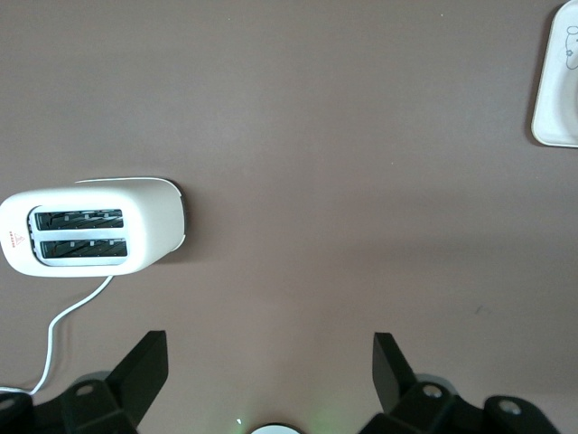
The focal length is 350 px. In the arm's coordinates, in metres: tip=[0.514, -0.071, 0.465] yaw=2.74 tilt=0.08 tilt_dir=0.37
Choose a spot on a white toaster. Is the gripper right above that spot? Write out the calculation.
White toaster: pixel (90, 231)
Where the gripper would land: (301, 217)
Offset right in the picture ~ -0.301 m
Offset up in the picture ~ 0.003 m
Picture right, in the arm's axes = (cos(yaw), sin(yaw)) = (cos(2.74), sin(2.74)) = (-0.920, 0.391)
Picture up, in the arm's axes = (-sin(yaw), cos(yaw)) = (-0.391, -0.920)
Move = offset right * picture right + offset up * picture up = -0.301 * (-0.920, 0.391) + 0.003 * (-0.391, -0.920) = (0.276, -0.120) m
Goal = tip + move = (0.514, -0.071) + (0.276, -0.120) = (0.790, -0.191) m
Distance to move = sqrt(0.276**2 + (-0.120)**2) = 0.301 m
Lined up (within 0.02 m)? 0.301 >= 0.02, so no
